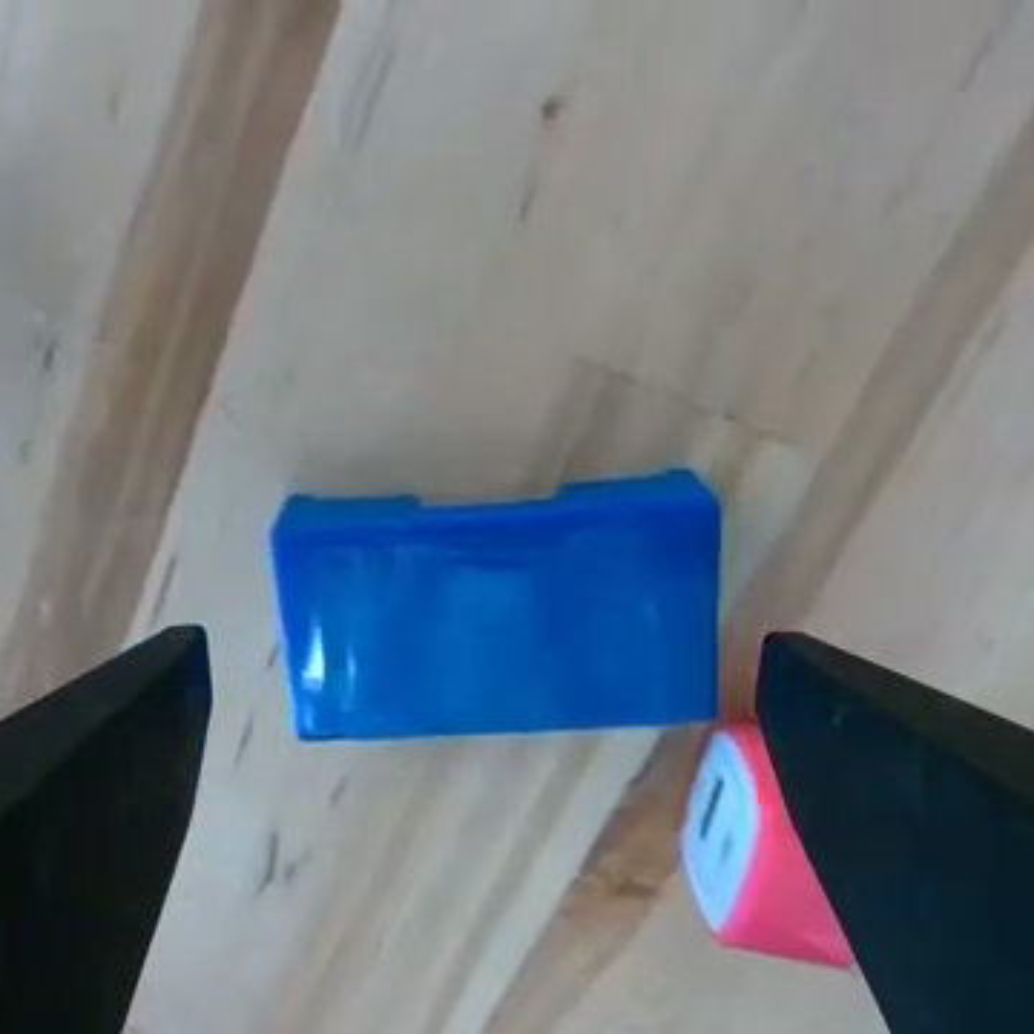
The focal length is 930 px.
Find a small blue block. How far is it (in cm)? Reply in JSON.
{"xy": [509, 616], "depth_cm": 13.0}
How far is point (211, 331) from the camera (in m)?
0.14
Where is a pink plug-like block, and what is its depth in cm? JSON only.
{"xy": [765, 903], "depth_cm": 13.1}
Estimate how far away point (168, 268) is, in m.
0.13
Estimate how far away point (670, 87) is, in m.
0.12
